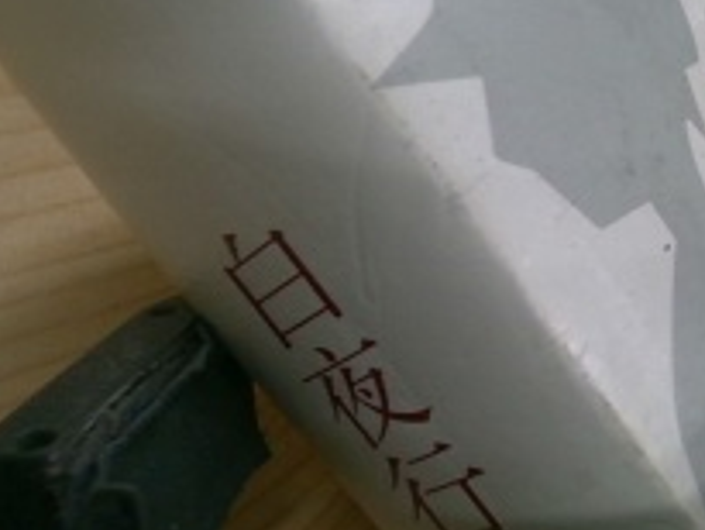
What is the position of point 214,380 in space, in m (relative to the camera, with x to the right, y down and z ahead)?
(-0.013, 0.012, 0.079)

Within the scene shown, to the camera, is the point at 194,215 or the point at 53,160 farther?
the point at 53,160

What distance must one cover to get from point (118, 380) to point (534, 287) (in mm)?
37

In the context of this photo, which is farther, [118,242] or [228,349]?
[118,242]

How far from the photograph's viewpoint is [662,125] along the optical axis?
0.241ft

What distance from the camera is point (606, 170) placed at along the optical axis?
0.068 meters

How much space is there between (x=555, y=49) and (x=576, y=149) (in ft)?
0.033

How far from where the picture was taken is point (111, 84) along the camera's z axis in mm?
68

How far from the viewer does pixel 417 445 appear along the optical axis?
0.231 feet

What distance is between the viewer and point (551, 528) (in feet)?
0.210

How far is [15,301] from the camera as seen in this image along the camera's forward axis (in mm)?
126

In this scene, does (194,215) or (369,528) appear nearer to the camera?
(194,215)

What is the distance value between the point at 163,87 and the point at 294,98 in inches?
0.46

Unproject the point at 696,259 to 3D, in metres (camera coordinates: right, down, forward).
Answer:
(0.035, -0.001, 0.071)

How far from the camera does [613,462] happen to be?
6.1 cm

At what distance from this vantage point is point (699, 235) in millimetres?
72

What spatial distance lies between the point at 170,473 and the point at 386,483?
22mm

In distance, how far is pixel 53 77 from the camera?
7.2cm

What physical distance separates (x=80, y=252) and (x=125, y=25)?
7.8 centimetres

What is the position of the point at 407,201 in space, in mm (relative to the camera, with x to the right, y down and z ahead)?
(5, -5, 61)
